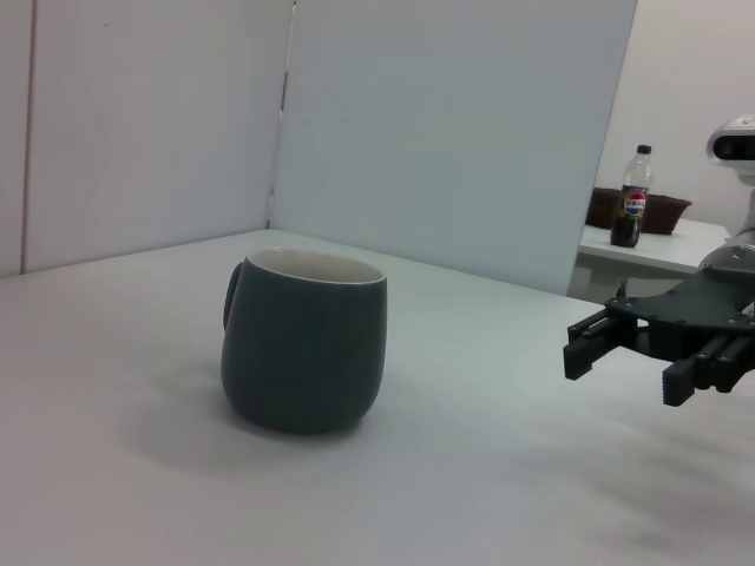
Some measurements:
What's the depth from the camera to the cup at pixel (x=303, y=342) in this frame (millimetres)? Around 377 mm.
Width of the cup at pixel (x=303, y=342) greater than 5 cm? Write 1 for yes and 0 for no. 1
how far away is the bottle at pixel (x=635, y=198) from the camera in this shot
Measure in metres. Looks like 1.671 m.
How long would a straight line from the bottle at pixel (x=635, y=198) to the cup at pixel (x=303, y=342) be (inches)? It comes to 57.7 in.
